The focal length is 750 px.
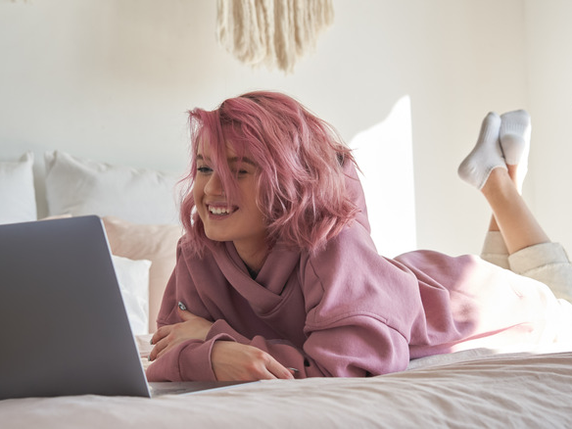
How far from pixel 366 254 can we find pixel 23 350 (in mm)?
611

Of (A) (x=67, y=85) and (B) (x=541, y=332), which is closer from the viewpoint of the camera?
(B) (x=541, y=332)

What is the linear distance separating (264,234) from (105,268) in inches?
23.4

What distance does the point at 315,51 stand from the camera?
2.77 m

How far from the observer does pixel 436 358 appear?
4.66ft

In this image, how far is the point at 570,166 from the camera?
3.27 m

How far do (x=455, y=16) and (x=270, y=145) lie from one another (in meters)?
2.33

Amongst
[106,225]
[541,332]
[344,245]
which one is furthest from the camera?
[106,225]

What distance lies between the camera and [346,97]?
3.09 metres

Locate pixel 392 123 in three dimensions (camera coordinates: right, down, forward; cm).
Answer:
(45, -38, 317)

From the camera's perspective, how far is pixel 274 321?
1.38 m

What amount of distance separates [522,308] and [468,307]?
210mm

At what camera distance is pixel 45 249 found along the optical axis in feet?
2.68

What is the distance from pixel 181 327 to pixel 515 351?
0.63m

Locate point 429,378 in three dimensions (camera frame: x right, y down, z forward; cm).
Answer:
(19, 21, 98)

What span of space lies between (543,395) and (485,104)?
2.69 metres

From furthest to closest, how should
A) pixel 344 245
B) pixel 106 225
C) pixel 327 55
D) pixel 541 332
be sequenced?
pixel 327 55 > pixel 106 225 > pixel 541 332 > pixel 344 245

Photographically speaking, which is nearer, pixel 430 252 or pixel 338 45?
pixel 430 252

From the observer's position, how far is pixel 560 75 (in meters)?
3.30

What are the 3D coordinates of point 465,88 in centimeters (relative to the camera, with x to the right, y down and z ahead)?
(79, -55, 333)

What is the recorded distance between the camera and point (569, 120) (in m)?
3.26

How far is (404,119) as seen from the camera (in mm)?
3195
